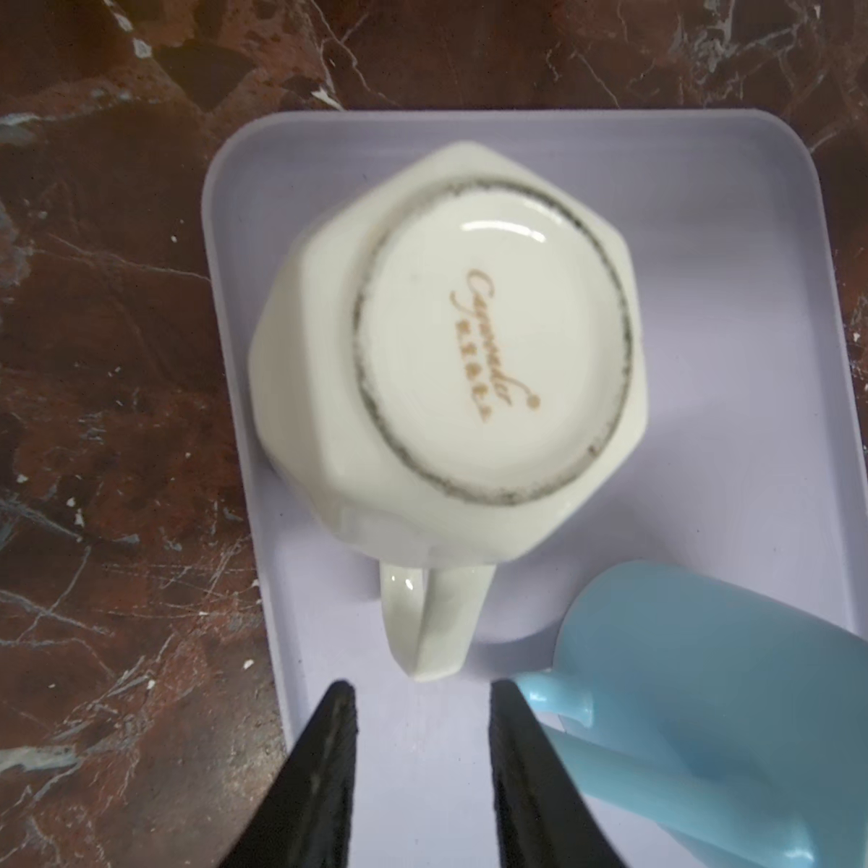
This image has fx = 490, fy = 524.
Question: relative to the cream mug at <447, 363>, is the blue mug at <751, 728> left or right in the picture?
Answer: Right.

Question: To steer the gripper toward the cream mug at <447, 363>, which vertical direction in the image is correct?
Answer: Up.

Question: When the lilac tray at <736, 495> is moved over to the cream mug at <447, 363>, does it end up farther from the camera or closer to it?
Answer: Closer.

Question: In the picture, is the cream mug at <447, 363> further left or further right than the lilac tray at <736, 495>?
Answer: Left.

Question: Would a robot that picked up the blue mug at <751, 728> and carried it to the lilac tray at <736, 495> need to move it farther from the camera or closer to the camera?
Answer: Farther.

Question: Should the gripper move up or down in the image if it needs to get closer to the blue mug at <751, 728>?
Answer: Down.

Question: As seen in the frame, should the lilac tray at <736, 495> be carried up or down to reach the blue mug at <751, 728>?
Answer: Down.

